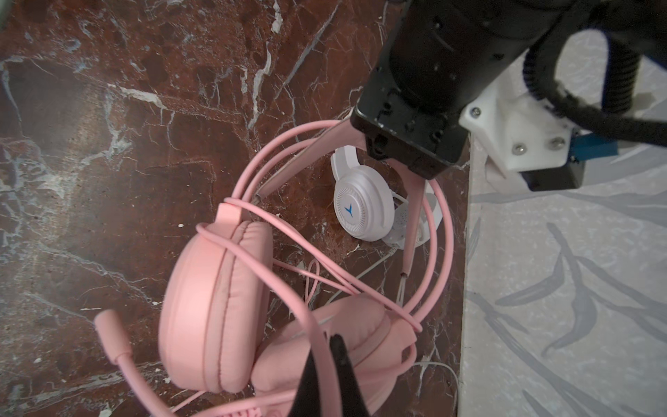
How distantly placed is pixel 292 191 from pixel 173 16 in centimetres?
24.3

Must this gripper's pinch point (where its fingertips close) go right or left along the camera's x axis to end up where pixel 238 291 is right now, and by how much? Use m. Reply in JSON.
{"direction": "left", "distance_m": 0.046}

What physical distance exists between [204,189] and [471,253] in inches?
21.62

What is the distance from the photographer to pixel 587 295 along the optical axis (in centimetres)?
36.9

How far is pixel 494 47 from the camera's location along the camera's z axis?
9.7 cm

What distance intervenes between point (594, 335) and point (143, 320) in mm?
614

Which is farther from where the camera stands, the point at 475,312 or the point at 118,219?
the point at 475,312

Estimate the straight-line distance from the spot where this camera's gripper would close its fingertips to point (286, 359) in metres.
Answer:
0.052

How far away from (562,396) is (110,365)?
2.030ft

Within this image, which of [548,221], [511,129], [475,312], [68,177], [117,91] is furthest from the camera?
[475,312]

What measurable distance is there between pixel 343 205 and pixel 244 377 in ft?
0.744

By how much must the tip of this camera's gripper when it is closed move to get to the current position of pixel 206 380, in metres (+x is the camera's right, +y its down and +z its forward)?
(-0.061, 0.033, 0.029)

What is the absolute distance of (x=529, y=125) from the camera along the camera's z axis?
14.2cm

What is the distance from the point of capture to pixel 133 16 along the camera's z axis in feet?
0.872

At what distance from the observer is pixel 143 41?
26.8 centimetres

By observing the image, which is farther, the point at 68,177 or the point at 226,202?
the point at 68,177

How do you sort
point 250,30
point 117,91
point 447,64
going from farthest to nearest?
point 250,30, point 117,91, point 447,64

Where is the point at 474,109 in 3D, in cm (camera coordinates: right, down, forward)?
(8.5, -5.3, 13.3)

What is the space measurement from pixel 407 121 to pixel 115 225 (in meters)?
0.293

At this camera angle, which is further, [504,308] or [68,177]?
[504,308]

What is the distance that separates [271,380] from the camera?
131 millimetres

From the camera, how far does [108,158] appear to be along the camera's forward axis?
246 millimetres

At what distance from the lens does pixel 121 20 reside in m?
0.260

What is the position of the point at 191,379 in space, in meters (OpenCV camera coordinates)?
(-0.071, 0.085, 0.125)

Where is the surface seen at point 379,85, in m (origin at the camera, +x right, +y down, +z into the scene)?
(0.031, -0.066, 0.133)

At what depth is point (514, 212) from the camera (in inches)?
18.81

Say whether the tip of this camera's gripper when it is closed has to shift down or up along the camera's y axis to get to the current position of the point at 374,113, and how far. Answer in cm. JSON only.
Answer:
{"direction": "up", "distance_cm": 10.1}
